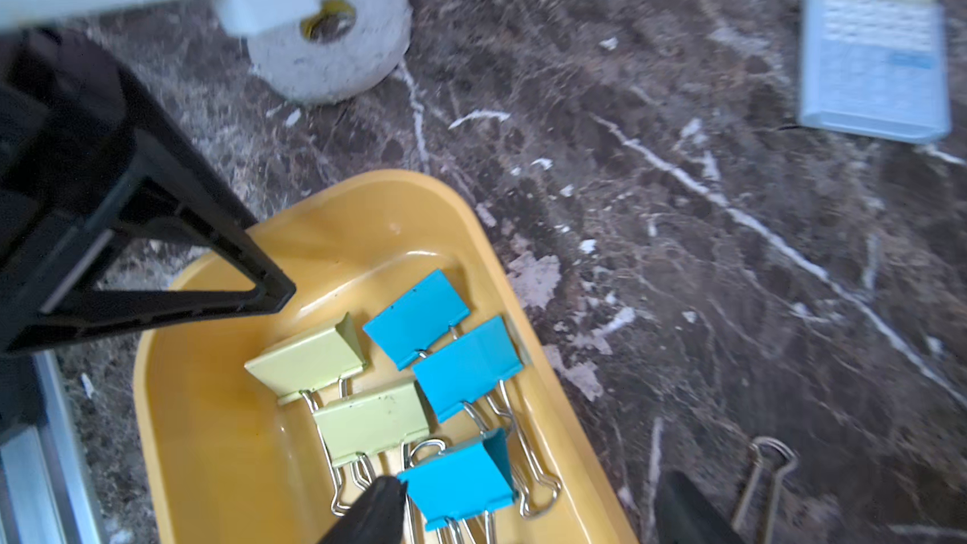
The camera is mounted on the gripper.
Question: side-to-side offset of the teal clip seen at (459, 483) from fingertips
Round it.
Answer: Left: 3 cm

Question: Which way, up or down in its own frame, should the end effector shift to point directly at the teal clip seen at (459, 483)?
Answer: Down

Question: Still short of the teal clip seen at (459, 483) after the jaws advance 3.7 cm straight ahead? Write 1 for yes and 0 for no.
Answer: 1

